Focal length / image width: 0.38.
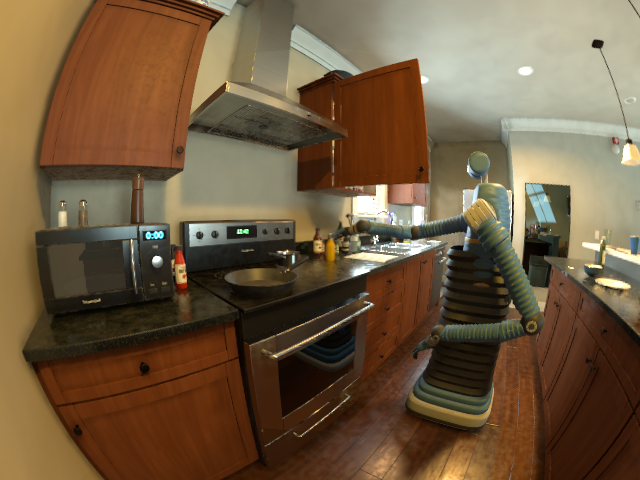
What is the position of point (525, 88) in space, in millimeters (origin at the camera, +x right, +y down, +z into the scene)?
(2275, -1677, 1625)

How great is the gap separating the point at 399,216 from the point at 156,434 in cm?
325.3

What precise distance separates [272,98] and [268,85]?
1.235ft

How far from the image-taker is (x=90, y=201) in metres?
0.728

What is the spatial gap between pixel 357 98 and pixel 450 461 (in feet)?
7.027

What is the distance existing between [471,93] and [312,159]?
2.257 meters

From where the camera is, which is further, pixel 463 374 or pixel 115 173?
pixel 463 374

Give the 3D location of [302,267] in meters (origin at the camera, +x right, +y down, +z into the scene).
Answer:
(-0.095, 0.149, 1.312)

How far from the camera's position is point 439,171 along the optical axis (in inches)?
166.10

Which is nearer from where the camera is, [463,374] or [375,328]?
[463,374]

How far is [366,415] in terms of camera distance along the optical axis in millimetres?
1213

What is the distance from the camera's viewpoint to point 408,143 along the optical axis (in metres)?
1.156

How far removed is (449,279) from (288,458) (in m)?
1.247

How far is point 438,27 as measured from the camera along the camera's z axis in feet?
4.006

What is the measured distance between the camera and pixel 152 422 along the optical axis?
46.9 cm

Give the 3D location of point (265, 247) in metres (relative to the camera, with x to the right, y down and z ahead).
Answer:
(-0.321, 0.044, 1.411)

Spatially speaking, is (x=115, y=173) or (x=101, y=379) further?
(x=115, y=173)

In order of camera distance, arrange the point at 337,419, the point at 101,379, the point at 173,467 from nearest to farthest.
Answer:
1. the point at 101,379
2. the point at 173,467
3. the point at 337,419

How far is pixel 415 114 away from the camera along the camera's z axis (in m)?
1.100

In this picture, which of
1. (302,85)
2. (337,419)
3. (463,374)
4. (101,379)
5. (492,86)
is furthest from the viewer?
(492,86)

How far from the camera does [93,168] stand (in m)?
0.554

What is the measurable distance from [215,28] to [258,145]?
880 mm

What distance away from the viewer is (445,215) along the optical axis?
4.223m
